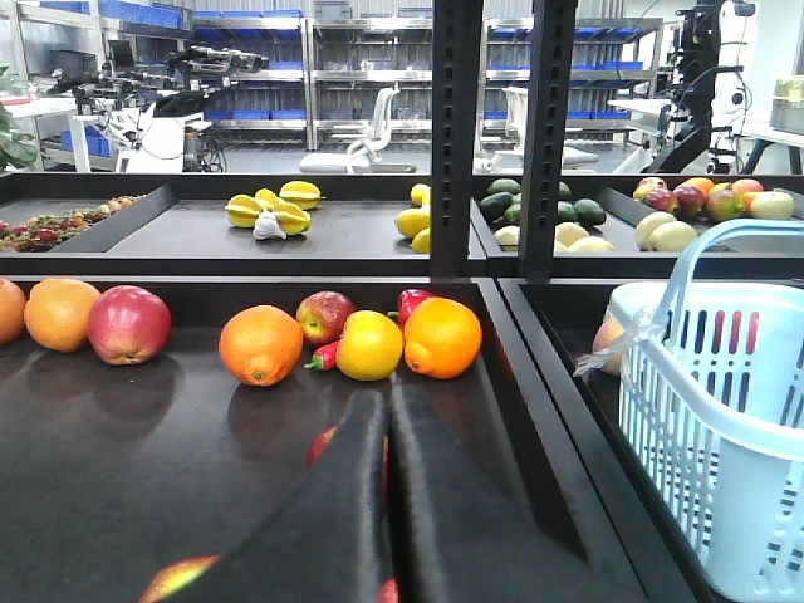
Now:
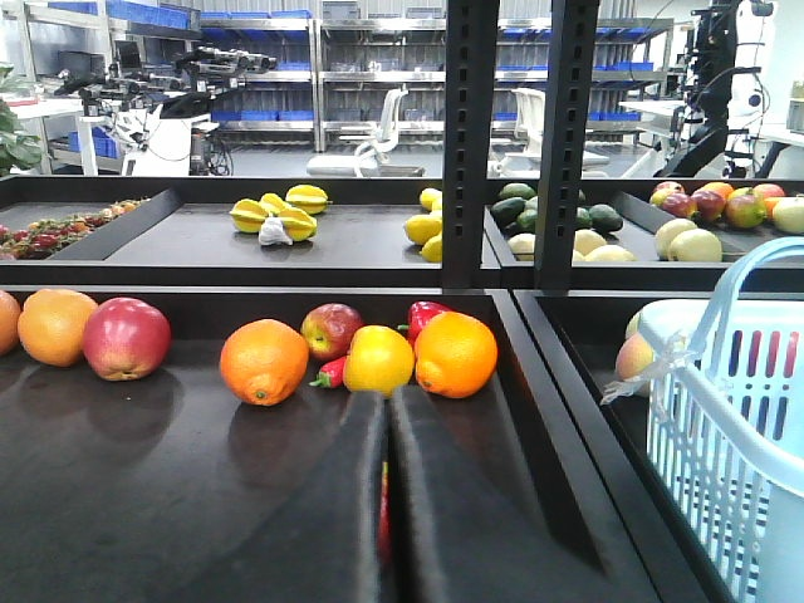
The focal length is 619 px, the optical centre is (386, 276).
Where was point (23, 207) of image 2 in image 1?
[21, 204]
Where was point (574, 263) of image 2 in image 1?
[556, 253]
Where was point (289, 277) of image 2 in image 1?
[284, 267]
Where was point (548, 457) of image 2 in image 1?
[526, 427]
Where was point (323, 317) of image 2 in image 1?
[317, 304]
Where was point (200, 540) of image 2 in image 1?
[204, 505]
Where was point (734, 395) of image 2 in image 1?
[699, 370]
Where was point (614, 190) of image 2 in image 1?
[600, 186]
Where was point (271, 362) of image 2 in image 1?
[268, 345]
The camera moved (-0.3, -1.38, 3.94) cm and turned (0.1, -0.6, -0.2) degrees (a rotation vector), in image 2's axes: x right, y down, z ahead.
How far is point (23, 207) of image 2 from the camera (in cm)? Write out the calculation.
In image 1: (21, 204)
Lens distortion: small
With the camera's turn undone = (21, 204) rotated by (-0.1, 0.6, 0.2) degrees = (30, 204)
Shift in x = 30 - 23 = 7 px, too small to triangulate
Depth ≈ 158.6 cm
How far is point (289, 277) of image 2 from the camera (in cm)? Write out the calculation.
In image 1: (284, 267)
Lens distortion: small
With the camera's turn undone = (284, 267) rotated by (-0.1, 0.6, 0.2) degrees = (291, 268)
Shift in y = 268 - 277 = -9 px, too small to triangulate
Depth ≈ 92.9 cm
